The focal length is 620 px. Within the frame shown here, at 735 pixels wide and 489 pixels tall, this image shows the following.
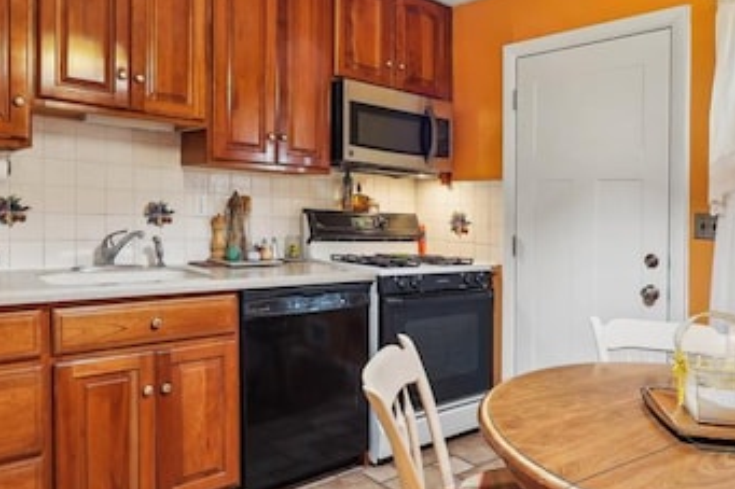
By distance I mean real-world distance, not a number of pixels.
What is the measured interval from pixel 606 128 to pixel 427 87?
1.07 m

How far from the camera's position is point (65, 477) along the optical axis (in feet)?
6.82

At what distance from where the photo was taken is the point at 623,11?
2.81 meters

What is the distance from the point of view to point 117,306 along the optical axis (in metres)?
2.16

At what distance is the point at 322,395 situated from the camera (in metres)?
2.68

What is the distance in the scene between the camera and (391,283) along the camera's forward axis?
9.39 ft

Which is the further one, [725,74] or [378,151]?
[378,151]

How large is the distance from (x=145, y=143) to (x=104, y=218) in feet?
1.24

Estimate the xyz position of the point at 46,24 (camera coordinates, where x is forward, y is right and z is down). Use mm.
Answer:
(2267, -1122, -774)

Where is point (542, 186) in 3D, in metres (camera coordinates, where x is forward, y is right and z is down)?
(3.17, 0.91, -0.30)

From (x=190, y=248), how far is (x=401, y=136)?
1229 millimetres

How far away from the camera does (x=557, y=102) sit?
309 centimetres

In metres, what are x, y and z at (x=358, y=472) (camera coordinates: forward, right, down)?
(2.80, -0.03, 1.02)

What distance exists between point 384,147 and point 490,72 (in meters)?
0.78

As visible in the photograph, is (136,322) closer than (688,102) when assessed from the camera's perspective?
Yes

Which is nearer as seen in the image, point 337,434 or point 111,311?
point 111,311

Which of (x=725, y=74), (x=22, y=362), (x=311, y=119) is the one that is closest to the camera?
(x=22, y=362)

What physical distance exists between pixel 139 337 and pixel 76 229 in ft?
2.32

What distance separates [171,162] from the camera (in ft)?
9.54

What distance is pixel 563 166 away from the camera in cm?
307

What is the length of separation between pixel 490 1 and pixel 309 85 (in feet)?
3.96

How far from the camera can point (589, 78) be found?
2.95 m

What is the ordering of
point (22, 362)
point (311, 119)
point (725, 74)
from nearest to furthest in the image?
point (22, 362)
point (725, 74)
point (311, 119)
